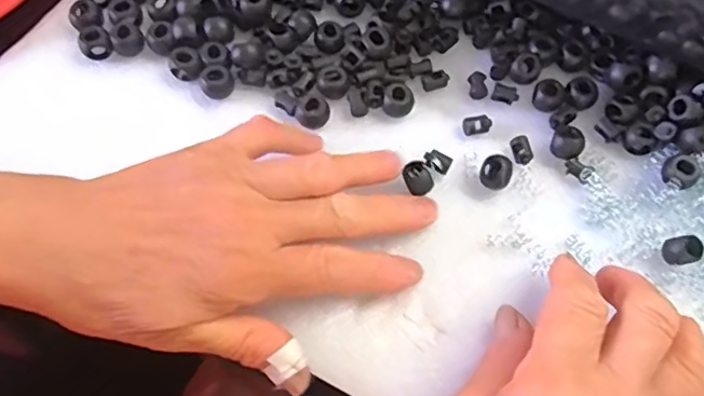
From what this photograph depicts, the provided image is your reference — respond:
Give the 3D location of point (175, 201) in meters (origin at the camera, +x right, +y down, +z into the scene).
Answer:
(-0.073, 0.002, 0.250)

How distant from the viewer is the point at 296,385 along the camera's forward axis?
0.26 m

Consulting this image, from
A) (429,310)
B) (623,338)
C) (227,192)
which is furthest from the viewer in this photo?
(429,310)

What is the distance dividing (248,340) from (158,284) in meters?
0.05

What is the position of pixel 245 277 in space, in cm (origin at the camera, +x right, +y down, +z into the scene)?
(-4.3, 3.3, 24.2)

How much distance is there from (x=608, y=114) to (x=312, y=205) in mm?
176

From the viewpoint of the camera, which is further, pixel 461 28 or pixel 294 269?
pixel 461 28

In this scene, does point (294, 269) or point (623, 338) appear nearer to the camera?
point (623, 338)

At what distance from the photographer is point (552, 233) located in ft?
0.99

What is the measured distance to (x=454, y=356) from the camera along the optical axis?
275mm

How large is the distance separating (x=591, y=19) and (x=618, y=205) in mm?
108

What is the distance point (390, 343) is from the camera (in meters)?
0.28

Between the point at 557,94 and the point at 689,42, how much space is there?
0.07 m

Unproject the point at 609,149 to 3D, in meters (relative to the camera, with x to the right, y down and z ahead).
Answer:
(0.138, -0.025, 0.323)

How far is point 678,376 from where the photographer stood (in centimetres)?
22.4

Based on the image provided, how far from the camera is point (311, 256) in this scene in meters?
0.26

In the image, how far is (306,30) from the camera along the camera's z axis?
0.34m

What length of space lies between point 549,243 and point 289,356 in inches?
5.47

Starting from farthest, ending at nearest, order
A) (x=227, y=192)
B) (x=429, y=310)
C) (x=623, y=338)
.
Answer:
(x=429, y=310)
(x=227, y=192)
(x=623, y=338)

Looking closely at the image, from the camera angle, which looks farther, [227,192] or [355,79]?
[355,79]

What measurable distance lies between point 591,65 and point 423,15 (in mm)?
97

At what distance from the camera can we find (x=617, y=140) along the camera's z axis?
1.065 ft

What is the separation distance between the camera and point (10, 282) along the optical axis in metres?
0.23
